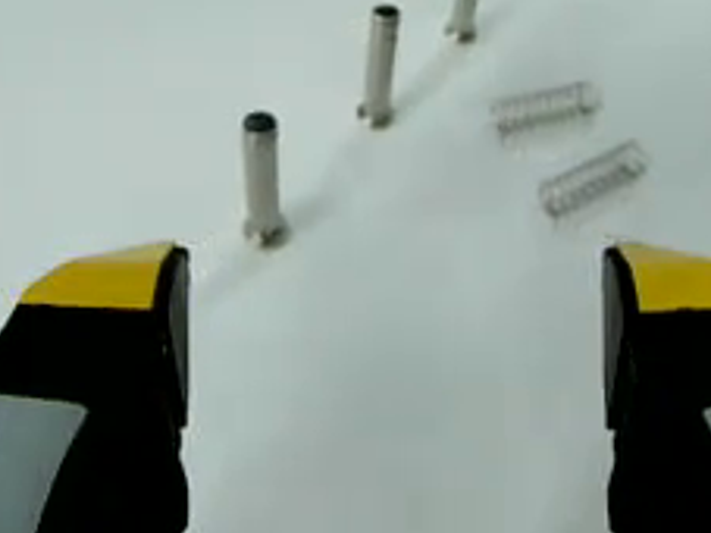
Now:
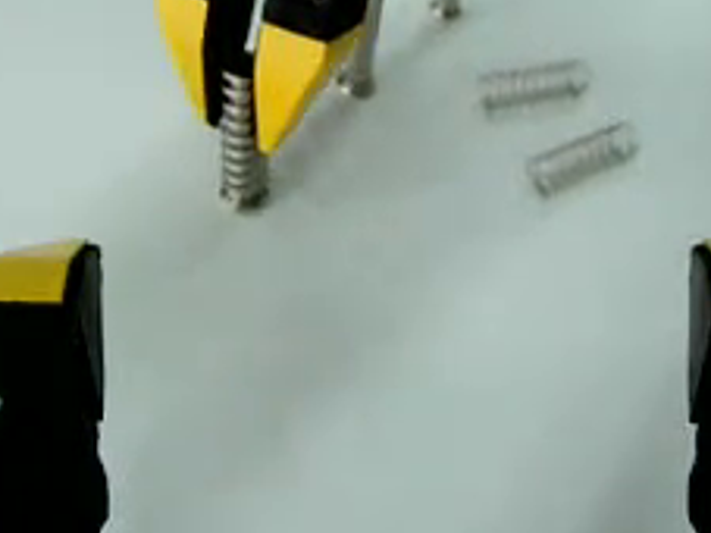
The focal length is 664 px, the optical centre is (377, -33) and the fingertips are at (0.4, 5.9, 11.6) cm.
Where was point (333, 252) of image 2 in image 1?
[350, 283]
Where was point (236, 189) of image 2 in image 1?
[257, 226]
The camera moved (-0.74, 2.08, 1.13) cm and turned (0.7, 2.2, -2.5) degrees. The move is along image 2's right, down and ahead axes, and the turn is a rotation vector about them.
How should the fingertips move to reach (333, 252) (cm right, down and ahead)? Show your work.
Same point in image 1: (350, 283)
Lens distortion: too large to triangulate
Depth by eye ≈ 20.6 cm
Right of the camera ≈ -1.5 cm
Down from the camera ≈ 9.5 cm
Offset = (right, down, depth) - fingertips = (-1.5, 9.5, 20.6) - (0.4, 5.9, 11.6) = (-1.9, 3.6, 9.0) cm
Would the fingertips close on that exact spot? no
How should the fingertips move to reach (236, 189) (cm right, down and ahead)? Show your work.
Same point in image 1: (257, 226)
Lens distortion: too large to triangulate
Depth by eye ≈ 21.1 cm
Right of the camera ≈ -4.8 cm
Down from the camera ≈ 7.5 cm
Offset = (right, down, depth) - fingertips = (-4.8, 7.5, 21.1) - (0.4, 5.9, 11.6) = (-5.2, 1.6, 9.5) cm
Would the fingertips close on that exact spot? no
